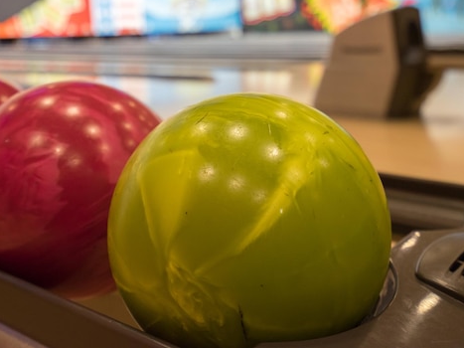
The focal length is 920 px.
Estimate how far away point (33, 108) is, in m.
0.946
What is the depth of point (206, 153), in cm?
84.5
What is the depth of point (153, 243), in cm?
84.3
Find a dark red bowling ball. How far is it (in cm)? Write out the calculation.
Location: (50, 182)
Opposite edges: (20, 275), (83, 83)
Size in pixels = sqrt((83 - 20)**2 + (275 - 83)**2) = 202 px
Actual size ~ 20.5 cm
Depth = focal length * actual size / size in pixels = 920 * 20.5 / 202 = 93.4 cm
